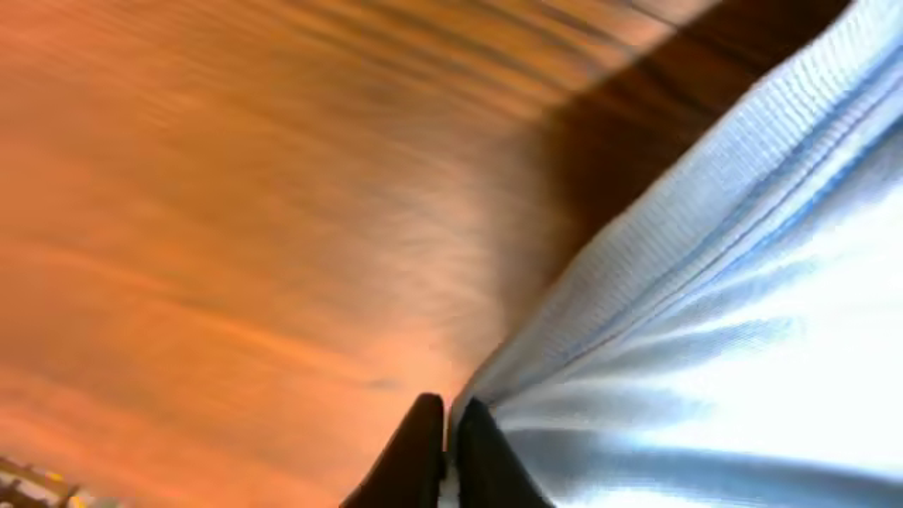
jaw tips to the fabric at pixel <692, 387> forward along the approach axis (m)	0.051
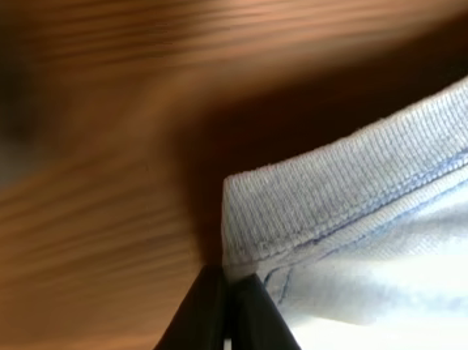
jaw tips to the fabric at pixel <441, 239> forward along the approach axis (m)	0.076
